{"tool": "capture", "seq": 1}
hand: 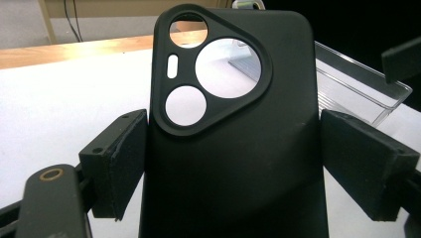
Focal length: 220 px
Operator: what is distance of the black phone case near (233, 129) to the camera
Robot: approx. 90 mm
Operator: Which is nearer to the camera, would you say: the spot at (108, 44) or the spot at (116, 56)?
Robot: the spot at (116, 56)
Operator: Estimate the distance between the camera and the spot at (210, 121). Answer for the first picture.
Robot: approx. 90 mm
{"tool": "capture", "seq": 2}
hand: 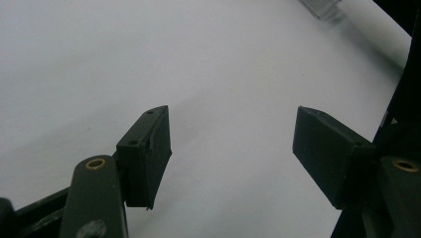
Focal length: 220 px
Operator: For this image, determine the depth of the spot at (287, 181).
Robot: approx. 188 mm
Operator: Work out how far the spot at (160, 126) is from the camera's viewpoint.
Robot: approx. 92 mm
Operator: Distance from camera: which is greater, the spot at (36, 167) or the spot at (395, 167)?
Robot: the spot at (36, 167)
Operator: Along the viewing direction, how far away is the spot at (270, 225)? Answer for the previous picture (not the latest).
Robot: approx. 82 mm
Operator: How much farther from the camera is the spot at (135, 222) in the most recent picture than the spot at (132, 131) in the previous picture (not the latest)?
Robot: 57 mm
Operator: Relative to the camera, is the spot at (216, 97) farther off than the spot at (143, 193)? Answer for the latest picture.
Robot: yes
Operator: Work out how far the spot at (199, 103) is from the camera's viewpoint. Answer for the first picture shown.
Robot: approx. 302 mm
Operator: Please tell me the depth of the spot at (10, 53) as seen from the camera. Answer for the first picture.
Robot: approx. 346 mm
